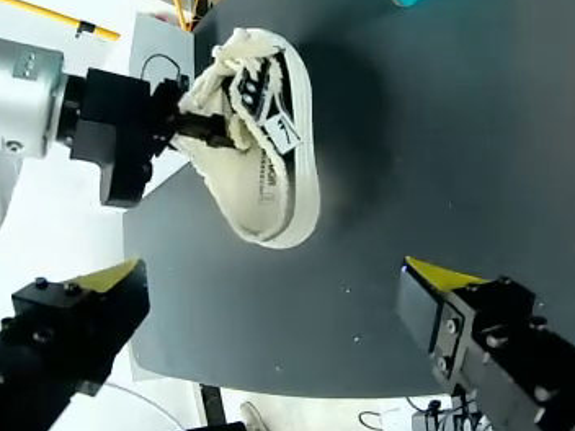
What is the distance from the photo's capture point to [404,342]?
0.289 meters

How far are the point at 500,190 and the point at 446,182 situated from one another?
50 mm

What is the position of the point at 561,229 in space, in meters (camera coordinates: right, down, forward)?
(0.206, 0.023, 0.200)

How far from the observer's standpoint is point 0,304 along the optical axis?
110.7cm

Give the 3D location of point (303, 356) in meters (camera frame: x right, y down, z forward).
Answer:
(0.018, 0.163, 0.372)

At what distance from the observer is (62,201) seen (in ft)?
4.641

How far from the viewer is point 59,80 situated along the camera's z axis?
0.211m

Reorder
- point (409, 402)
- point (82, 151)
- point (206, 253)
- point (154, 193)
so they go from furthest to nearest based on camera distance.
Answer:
point (409, 402) > point (154, 193) > point (206, 253) > point (82, 151)

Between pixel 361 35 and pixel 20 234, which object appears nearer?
pixel 361 35

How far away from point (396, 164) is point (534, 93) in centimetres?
14.5

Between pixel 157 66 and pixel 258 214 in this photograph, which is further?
pixel 157 66

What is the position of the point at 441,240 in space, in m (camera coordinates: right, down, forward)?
(0.130, 0.026, 0.273)

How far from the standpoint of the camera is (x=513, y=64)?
22.3 cm

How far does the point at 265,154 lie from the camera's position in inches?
13.25

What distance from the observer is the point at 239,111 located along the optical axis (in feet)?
1.027

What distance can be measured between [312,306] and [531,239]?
0.757ft

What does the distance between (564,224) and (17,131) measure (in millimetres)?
422

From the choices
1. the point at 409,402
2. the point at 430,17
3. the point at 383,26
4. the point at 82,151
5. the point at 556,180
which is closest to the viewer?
the point at 556,180

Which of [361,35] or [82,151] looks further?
[361,35]

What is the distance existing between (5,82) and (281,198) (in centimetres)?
25.8

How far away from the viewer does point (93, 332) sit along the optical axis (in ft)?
0.251

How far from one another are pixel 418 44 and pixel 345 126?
0.116 metres

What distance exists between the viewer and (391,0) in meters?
0.310
